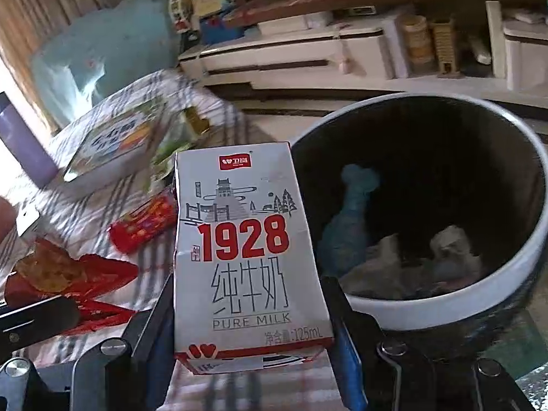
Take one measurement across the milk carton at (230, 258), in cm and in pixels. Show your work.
Actual size ≈ 4.5 cm
Edge pixels: (175, 264), (313, 251)
Apparent size = sqrt((313 - 175)^2 + (264 - 251)^2) = 139 px
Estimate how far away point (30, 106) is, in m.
1.984
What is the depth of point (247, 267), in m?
0.107
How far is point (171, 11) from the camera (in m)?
1.585
